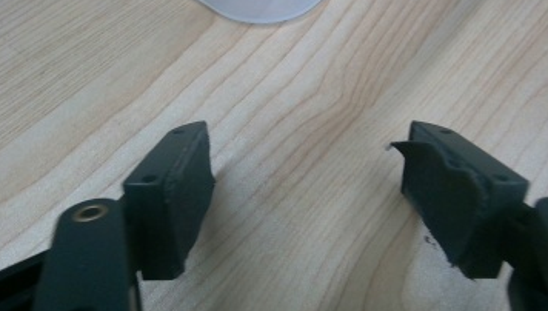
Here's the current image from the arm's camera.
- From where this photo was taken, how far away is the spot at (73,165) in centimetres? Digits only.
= 11.4
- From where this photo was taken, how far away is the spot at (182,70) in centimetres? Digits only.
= 13.0
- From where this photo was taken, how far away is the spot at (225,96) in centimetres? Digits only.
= 12.4
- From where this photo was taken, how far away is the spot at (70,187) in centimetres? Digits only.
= 11.1
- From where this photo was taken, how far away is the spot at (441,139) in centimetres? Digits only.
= 8.3
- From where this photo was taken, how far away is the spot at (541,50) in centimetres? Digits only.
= 13.0
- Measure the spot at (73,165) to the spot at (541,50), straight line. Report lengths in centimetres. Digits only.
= 18.2
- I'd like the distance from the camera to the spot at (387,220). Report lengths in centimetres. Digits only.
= 10.3
